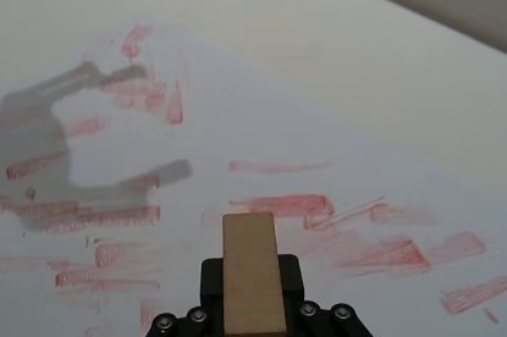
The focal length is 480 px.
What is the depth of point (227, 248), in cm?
15.5
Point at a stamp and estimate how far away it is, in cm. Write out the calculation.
Pixel: (251, 285)
Endpoints: (222, 292), (281, 290)
Apparent size = √((281 - 222)² + (292 - 290)²) = 59 px
Actual size ≈ 1.8 cm
Depth = focal length × actual size / apparent size = 480 × 1.8 / 59 = 14.6 cm
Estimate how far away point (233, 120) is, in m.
0.28
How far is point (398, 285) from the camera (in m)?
0.22
